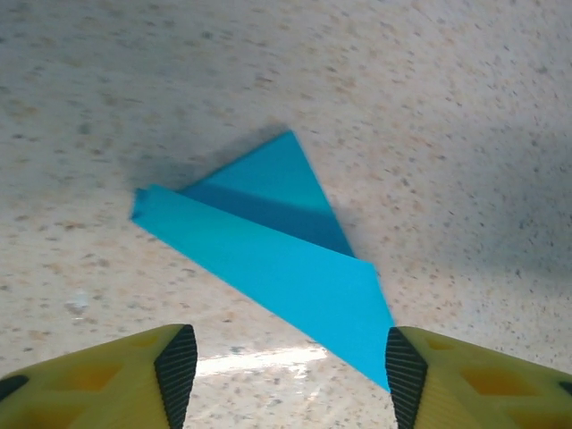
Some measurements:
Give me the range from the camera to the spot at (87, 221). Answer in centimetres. Close to 14.0 cm.
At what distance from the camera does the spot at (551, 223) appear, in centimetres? Depth: 23.4 cm.
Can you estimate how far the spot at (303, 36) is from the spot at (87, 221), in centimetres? About 12.4 cm, straight-line.
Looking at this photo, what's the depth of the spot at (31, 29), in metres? Looks like 0.126 m.
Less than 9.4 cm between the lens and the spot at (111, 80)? Nope.
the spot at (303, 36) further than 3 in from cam Yep.
